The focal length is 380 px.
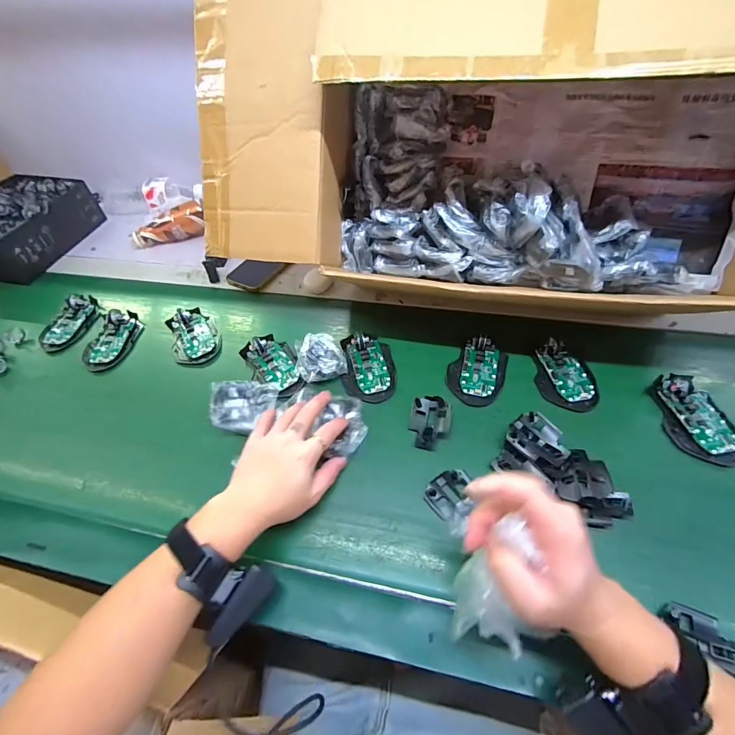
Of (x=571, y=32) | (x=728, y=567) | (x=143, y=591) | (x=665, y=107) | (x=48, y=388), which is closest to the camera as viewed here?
(x=143, y=591)

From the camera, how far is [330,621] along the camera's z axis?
0.360 metres

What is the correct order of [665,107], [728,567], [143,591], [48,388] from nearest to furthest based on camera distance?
1. [143,591]
2. [728,567]
3. [665,107]
4. [48,388]

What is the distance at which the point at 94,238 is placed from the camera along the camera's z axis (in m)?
0.788

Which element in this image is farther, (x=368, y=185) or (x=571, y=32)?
(x=368, y=185)

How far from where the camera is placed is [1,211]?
75.0cm

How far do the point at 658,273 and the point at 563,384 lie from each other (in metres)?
0.172

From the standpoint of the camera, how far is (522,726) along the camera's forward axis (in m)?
0.416

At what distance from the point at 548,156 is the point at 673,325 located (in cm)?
30.2

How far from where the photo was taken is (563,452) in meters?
0.421

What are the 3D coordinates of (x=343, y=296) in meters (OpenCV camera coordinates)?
(-0.041, -0.123, 0.652)

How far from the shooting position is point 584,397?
478mm

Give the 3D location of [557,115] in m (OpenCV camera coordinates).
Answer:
(0.255, -0.339, 0.507)

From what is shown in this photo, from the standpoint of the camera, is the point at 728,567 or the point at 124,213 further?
the point at 124,213

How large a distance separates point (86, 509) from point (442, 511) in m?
0.411

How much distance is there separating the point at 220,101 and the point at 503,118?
37.3cm

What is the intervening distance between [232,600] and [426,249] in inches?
18.32

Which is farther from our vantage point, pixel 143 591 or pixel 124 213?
pixel 124 213

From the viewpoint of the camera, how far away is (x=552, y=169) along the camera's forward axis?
0.526 meters

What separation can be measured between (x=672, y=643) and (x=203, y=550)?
1.204 feet

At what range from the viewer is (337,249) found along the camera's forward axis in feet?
1.775

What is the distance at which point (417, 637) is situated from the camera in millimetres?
352

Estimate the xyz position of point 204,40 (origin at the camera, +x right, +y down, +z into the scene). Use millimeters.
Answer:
(-196, -393, 454)
